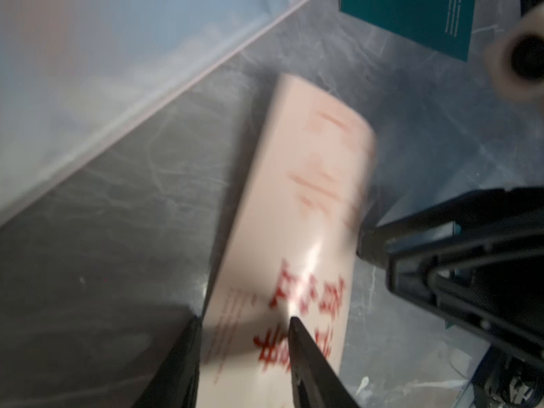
1. I'm the arm. In my wrist camera, how far is the dark green card above or below where I'm pointing?
Options: down 11.9 centimeters | up 11.9 centimeters
up 11.9 centimeters
2. How far forward, along the gripper's axis, is the dark green card from the tips of the jaws?
Options: 12.7 centimeters | 26.1 centimeters
12.7 centimeters
3. Estimate how far the dark green card sits to the left or right of the gripper tips.
Options: left 12.5 centimeters | right 12.5 centimeters
right 12.5 centimeters
